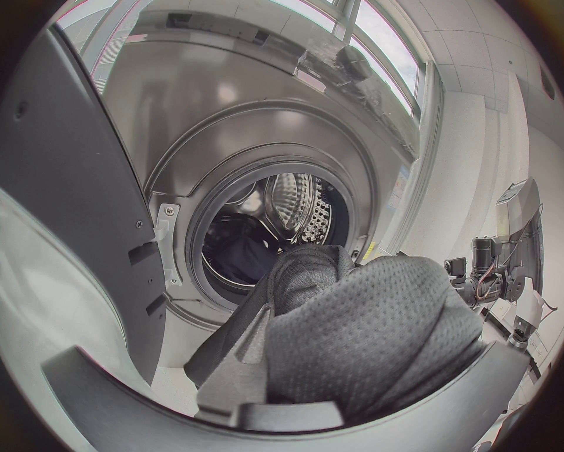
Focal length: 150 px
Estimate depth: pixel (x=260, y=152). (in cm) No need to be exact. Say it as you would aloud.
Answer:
Seventeen centimetres
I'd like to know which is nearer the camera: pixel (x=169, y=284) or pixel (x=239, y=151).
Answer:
Pixel (x=239, y=151)
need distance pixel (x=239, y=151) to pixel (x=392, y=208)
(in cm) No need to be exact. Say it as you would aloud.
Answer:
Thirty-seven centimetres
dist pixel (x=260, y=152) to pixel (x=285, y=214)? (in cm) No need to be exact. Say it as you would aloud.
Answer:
Forty centimetres
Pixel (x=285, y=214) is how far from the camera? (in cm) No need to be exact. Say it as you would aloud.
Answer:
Fifty-seven centimetres
